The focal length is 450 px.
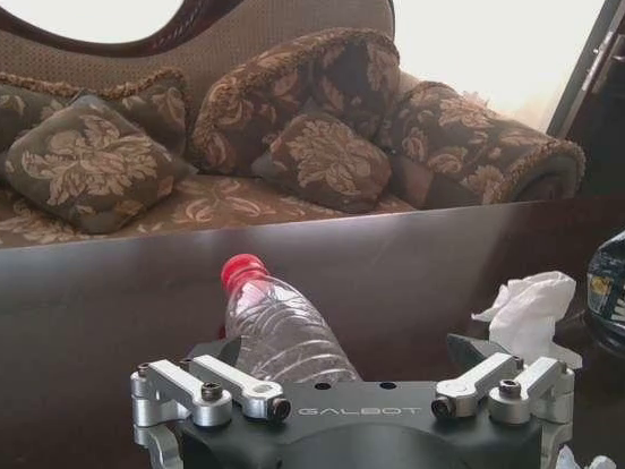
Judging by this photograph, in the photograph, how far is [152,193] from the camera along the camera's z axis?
1.11 metres

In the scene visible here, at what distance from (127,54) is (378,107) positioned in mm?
807

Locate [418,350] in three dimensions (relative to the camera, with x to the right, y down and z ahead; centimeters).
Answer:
(7.9, 8.7, 33.0)

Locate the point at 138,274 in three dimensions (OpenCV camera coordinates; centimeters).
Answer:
(-13.8, 3.2, 35.5)

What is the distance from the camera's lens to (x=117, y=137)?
1.14m

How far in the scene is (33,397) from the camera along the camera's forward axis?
25.5 cm

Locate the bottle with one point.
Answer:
(284, 331)

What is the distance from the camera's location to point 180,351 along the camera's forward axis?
29.8cm

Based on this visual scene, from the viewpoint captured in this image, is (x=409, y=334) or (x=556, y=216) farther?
(x=556, y=216)

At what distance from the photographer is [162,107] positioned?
1.29 meters

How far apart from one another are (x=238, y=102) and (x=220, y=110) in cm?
5.8

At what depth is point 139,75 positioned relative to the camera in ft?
4.35

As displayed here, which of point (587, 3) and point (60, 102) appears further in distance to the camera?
point (587, 3)

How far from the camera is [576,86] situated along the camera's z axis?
187.7 cm

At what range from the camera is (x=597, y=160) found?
2042mm

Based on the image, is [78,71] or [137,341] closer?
[137,341]

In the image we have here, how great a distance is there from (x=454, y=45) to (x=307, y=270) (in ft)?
6.16

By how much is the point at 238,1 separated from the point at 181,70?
0.30 metres
